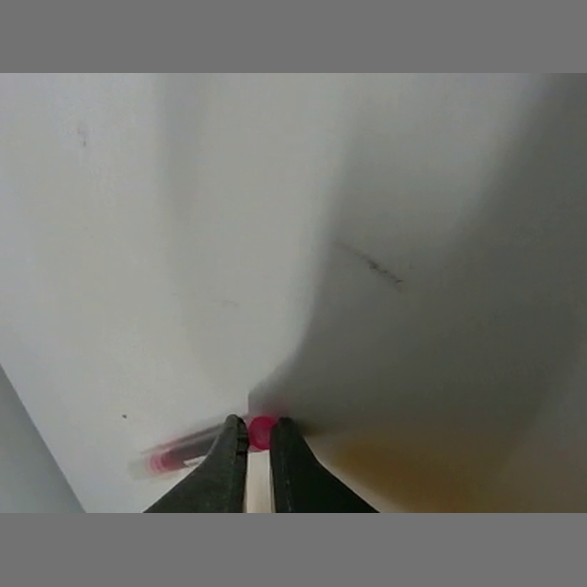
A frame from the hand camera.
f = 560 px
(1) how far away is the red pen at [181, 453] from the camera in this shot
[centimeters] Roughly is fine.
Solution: 22 centimetres
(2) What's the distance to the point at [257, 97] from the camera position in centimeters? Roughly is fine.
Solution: 9 centimetres
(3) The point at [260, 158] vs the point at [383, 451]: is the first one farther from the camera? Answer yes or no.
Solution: no
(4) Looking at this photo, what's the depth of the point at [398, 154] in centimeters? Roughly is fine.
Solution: 8 centimetres
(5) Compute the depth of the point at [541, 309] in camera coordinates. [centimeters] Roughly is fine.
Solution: 8 centimetres
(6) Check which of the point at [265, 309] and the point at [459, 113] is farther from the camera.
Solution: the point at [265, 309]
